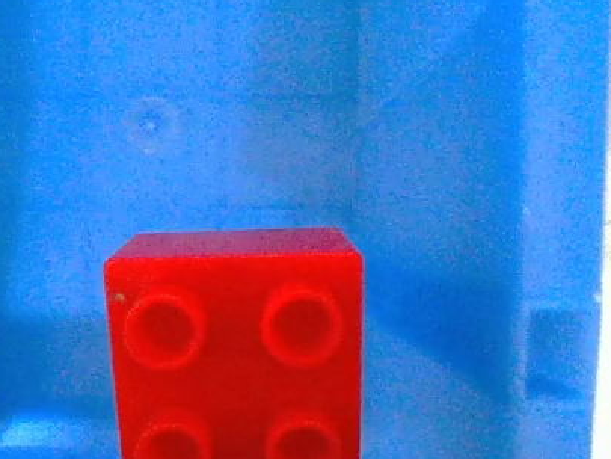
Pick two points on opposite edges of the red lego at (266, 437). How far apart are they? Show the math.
Actual span ~ 3.0 cm
Endpoints: (121, 437), (358, 437)
Span in pixels = 358 - 121 = 237 px
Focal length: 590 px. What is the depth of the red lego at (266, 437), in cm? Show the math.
Distance from the camera = focal length * actual span / span in pixels = 590 * 3.0 / 237 = 7.5 cm
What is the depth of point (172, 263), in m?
0.070
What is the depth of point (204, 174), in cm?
18.1
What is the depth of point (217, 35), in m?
0.178
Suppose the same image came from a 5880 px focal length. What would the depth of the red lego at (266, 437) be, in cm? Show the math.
Distance from the camera = focal length * actual span / span in pixels = 5880 * 3.0 / 237 = 74.4 cm
